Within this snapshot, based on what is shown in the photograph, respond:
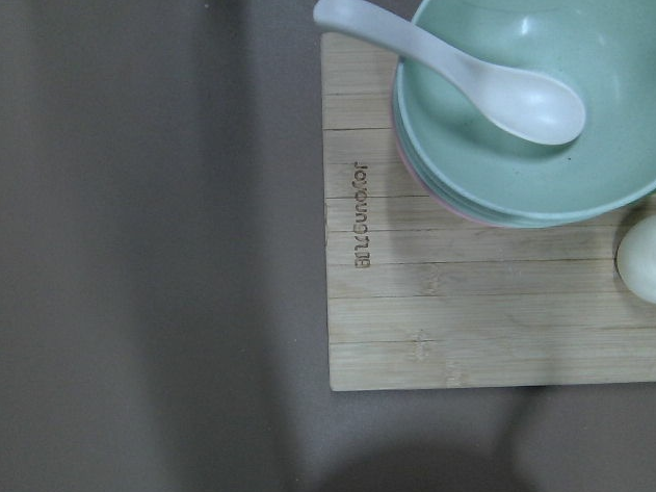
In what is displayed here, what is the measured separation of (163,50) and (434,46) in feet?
0.634

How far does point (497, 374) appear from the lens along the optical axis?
33.3 centimetres

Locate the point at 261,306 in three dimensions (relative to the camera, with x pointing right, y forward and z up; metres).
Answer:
(-0.047, 0.338, -0.042)

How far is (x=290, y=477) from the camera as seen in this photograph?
34.5 centimetres

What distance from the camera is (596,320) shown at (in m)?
0.331

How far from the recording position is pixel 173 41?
329 millimetres

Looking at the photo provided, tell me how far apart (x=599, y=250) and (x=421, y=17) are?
20.5 cm

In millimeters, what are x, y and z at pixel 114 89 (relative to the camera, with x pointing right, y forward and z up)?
(-146, 331, 107)

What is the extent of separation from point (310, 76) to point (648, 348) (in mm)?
301

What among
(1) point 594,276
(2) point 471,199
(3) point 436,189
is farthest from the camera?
(1) point 594,276

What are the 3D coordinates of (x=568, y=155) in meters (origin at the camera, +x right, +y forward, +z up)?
(0.130, 0.260, 0.049)

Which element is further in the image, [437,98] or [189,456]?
[189,456]

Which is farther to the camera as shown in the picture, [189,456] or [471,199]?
[189,456]

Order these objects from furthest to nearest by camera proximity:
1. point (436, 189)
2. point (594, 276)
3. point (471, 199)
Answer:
point (594, 276)
point (436, 189)
point (471, 199)

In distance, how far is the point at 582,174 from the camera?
248mm

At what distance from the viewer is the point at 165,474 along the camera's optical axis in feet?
1.136

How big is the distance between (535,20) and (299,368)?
10.21 inches

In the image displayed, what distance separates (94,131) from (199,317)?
0.148 meters

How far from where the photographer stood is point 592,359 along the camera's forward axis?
0.333m

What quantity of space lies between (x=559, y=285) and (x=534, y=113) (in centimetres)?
13.2

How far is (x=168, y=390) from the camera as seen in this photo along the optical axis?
343 mm

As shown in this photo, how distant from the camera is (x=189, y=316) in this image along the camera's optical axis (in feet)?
1.113
